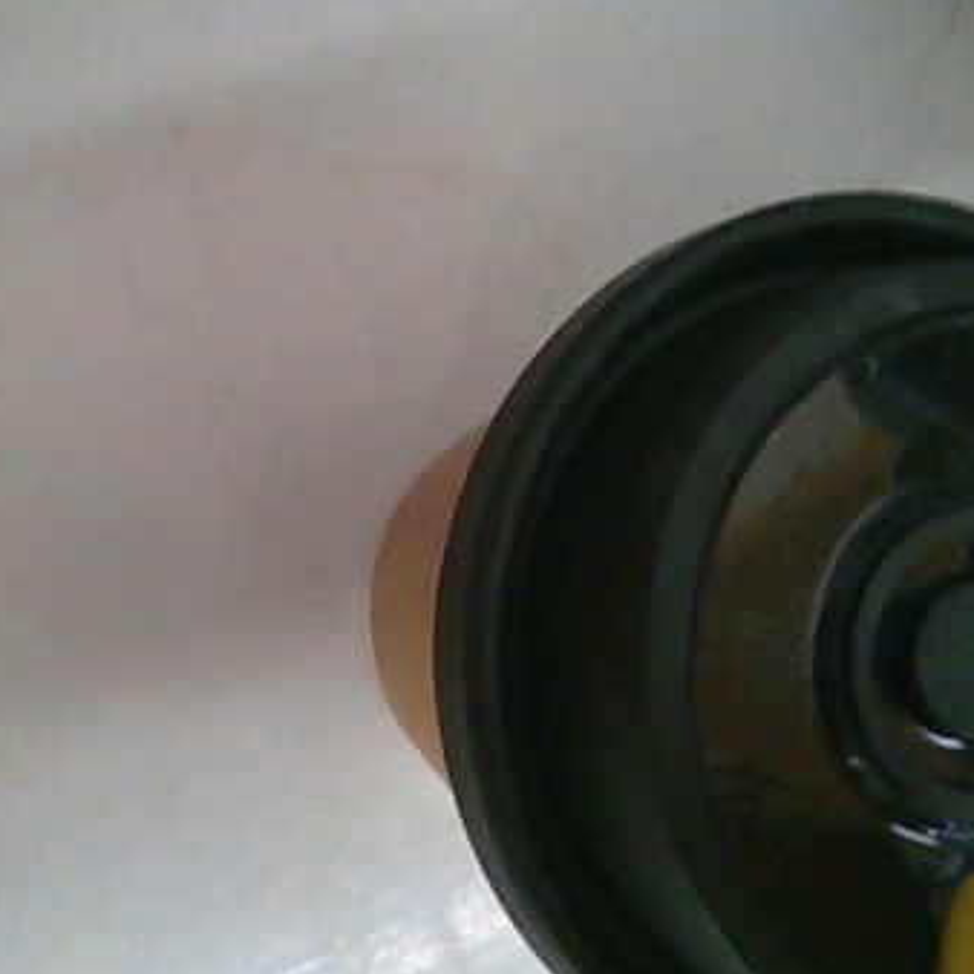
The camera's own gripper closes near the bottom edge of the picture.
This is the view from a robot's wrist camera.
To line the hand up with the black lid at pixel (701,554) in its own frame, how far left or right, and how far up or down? Right: 26 millimetres, then up: 31 millimetres.
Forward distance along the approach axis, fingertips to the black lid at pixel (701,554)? 10 millimetres.
